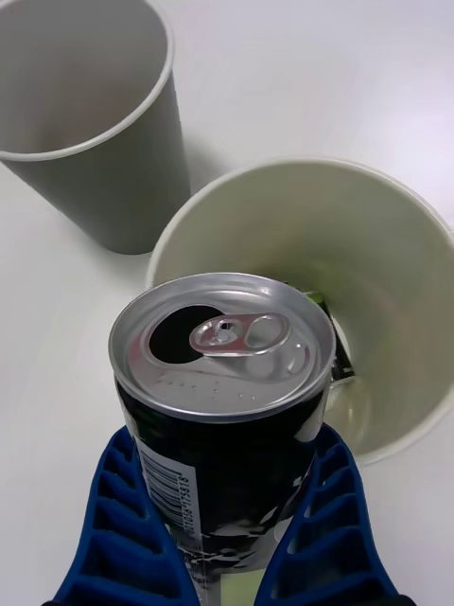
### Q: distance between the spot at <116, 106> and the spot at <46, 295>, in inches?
~10.0 in

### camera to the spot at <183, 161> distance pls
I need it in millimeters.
~433 mm

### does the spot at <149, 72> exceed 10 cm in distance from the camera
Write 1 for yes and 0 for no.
1

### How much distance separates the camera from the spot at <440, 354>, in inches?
~10.6 in

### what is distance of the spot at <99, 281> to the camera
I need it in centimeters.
~49.8 cm

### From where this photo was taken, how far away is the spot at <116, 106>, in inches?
~17.0 in

